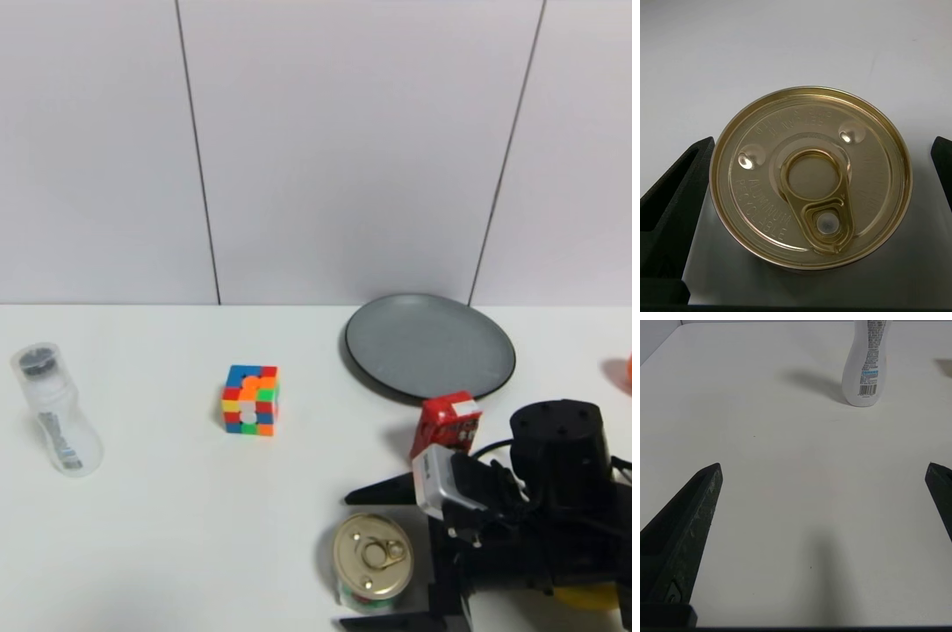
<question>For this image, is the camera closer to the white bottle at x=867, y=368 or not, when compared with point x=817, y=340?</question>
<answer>Yes.</answer>
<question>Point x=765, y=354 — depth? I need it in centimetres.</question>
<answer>51.4 cm.</answer>
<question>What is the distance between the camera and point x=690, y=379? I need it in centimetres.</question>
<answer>45.6 cm.</answer>
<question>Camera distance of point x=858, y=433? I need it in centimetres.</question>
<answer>34.5 cm.</answer>
